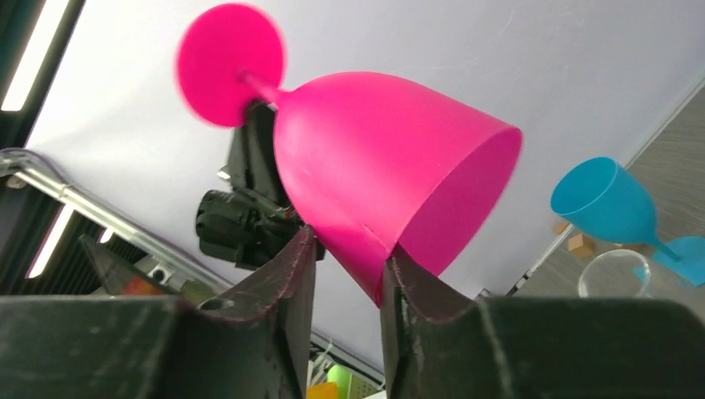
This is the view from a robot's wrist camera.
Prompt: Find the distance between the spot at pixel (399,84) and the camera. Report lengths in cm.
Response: 14.6 centimetres

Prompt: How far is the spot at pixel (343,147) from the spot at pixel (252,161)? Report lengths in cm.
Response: 15.0 centimetres

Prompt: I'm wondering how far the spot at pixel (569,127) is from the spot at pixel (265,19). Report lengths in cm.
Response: 64.3 centimetres

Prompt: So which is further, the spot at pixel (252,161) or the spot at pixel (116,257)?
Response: The spot at pixel (116,257)

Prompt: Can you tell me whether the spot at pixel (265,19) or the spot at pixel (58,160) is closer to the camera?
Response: The spot at pixel (265,19)

